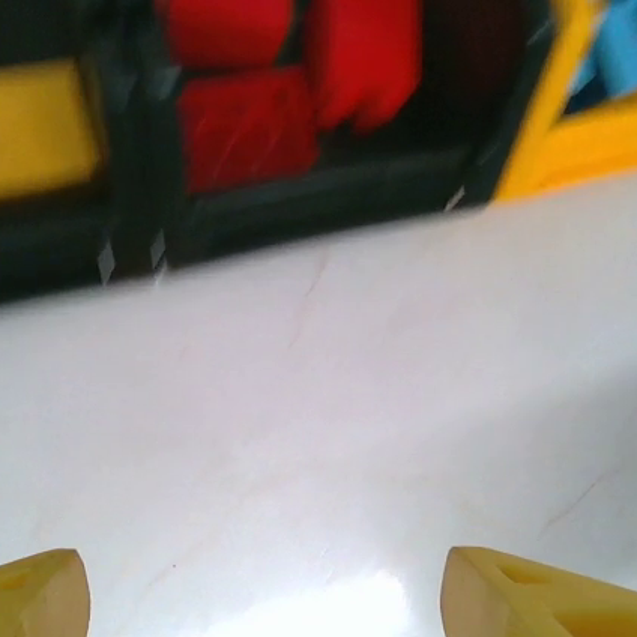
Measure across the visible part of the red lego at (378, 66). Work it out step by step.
Actual size: about 3.8 cm
Endpoints: (308, 66), (421, 66)
Size in pixels = 421 - 308 = 113 px
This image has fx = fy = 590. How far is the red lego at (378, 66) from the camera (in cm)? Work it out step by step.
Distance = focal length * actual size / size in pixels = 590 * 3.8 / 113 = 19.8 cm
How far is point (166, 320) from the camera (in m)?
0.217
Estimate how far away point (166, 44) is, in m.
0.138
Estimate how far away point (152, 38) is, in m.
0.137
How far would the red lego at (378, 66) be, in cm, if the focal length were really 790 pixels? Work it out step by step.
Distance = focal length * actual size / size in pixels = 790 * 3.8 / 113 = 26.6 cm
